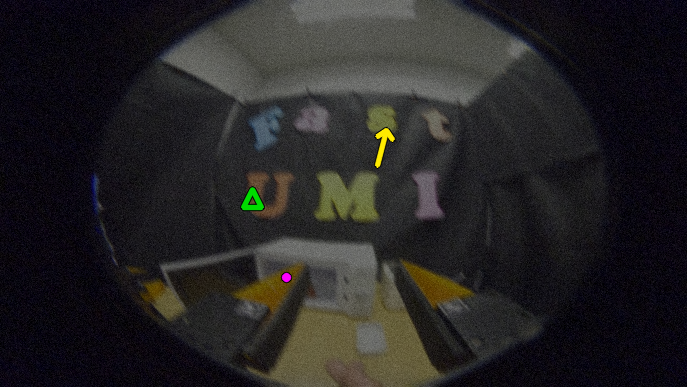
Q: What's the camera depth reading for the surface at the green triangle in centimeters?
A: 94.7
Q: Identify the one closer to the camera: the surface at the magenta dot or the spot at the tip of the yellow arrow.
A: surface at the magenta dot
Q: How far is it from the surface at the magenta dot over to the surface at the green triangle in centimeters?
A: 98.4
